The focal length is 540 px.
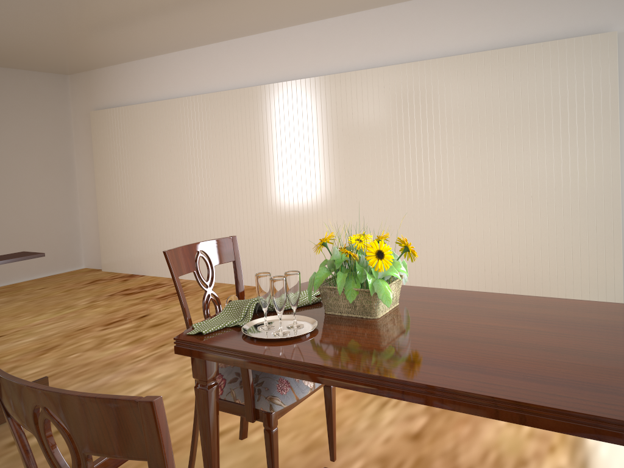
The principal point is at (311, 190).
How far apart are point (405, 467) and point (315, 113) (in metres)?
3.26

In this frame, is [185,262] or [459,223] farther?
[459,223]

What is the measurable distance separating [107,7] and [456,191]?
3018 mm

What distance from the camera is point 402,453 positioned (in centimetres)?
219

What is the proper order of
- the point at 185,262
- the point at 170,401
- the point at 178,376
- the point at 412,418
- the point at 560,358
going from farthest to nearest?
1. the point at 178,376
2. the point at 170,401
3. the point at 412,418
4. the point at 185,262
5. the point at 560,358

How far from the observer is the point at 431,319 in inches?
56.6

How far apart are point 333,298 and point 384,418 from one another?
1.22 m

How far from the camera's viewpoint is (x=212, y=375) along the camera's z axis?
1.40 m

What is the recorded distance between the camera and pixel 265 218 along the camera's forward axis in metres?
5.20

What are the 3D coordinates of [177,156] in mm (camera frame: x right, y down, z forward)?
(-1447, -371, 5775)

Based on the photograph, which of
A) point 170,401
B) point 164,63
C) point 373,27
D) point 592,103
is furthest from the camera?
point 164,63

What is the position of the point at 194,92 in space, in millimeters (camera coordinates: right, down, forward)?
(-1241, -1037, 5669)

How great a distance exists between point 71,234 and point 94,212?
0.43 meters

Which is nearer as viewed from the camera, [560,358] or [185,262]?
[560,358]

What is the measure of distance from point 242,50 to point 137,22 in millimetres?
1088

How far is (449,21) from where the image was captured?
4186mm

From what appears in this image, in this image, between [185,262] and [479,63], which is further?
[479,63]

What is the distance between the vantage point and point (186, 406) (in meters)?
2.72

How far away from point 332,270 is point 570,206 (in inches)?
110

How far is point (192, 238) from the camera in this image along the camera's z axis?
18.8 ft

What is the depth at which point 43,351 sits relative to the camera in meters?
3.70

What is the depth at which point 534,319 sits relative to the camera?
1.39 m

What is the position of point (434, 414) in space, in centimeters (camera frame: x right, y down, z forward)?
(57, 104, 250)
